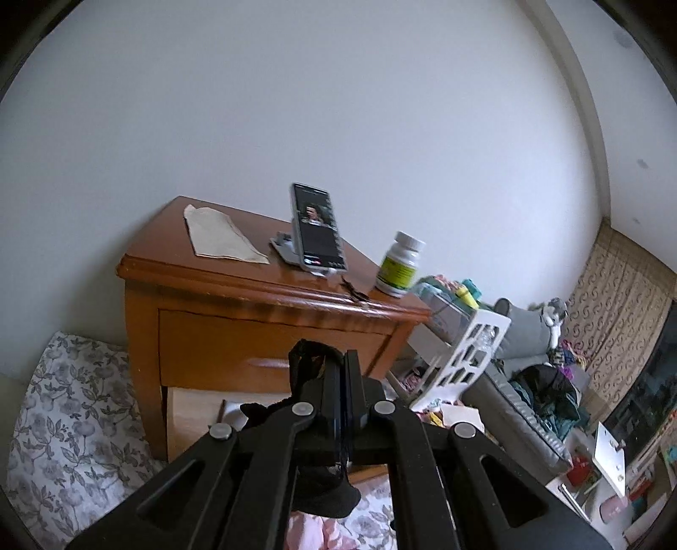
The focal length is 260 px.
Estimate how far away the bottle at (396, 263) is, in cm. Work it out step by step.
Physical span ≈ 5.5 cm
Edge pixels: (383, 258), (415, 271)
Apparent span = sqrt((415 - 383)^2 + (271 - 258)^2) = 35 px
Depth = focal length * physical span / apparent span = 260 * 5.5 / 35 = 40.9 cm
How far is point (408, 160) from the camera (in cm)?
67.1
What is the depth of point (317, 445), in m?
0.067
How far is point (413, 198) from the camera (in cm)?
74.0
